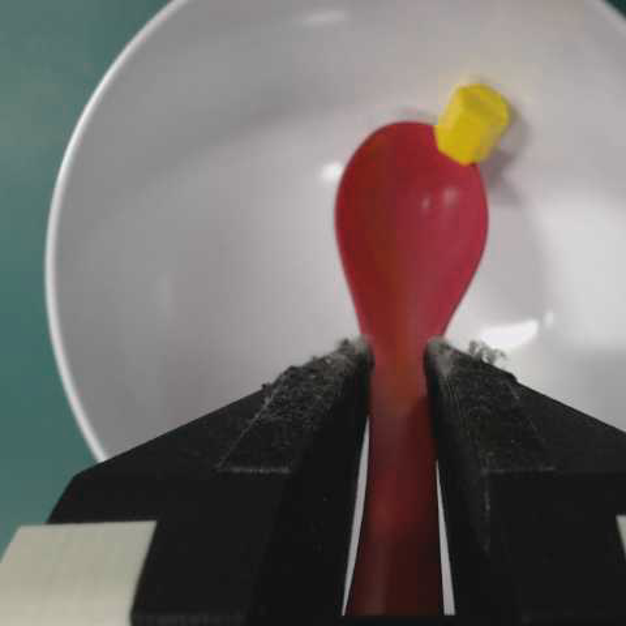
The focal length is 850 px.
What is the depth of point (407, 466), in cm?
15.4
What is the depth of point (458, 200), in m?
0.194
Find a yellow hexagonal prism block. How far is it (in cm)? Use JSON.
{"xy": [471, 123], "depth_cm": 19.8}
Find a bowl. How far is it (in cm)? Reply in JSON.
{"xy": [170, 262], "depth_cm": 22.0}
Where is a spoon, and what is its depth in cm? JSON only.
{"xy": [411, 248], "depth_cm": 18.6}
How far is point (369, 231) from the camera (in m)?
0.186
